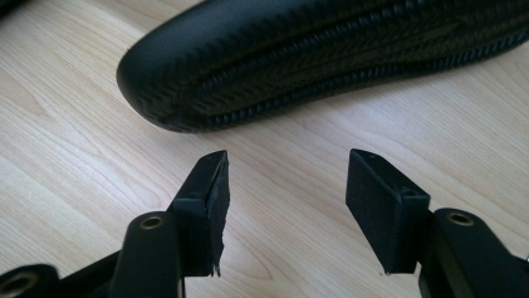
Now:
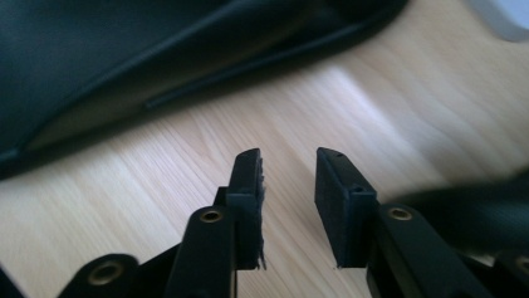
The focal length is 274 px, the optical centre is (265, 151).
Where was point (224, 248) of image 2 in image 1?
on the gripper
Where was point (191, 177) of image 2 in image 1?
[32, 131]
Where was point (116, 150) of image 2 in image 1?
out of view
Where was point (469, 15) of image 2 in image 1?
out of view
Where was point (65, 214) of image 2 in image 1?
out of view
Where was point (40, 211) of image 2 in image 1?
out of view
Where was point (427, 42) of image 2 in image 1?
out of view
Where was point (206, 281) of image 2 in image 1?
on the gripper
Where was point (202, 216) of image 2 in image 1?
on the gripper
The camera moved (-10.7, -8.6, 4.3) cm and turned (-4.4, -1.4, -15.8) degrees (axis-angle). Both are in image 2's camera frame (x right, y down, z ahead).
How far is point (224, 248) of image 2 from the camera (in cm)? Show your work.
Same point in image 1: it moves with the camera, so can't triangulate
Depth ~ 6.0 cm
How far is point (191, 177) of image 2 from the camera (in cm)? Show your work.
Same point in image 1: (32, 131)
Lens distortion: small
Corrected for the turn = (32, 131) rotated by (4.4, 1.4, 15.8) degrees = (56, 49)
Disparity in x = 56 - 191 = -135 px
Pixels from centre = 56 - 265 = -209 px
Depth = (focal length * move right - pixels from centre * move ahead) / disparity = (274 * (-10.7) - (-209) * 4.3) / (-135) = (-2931.8 - (-898.7)) / (-135) = -2033.1 / (-135) = 15.1 cm
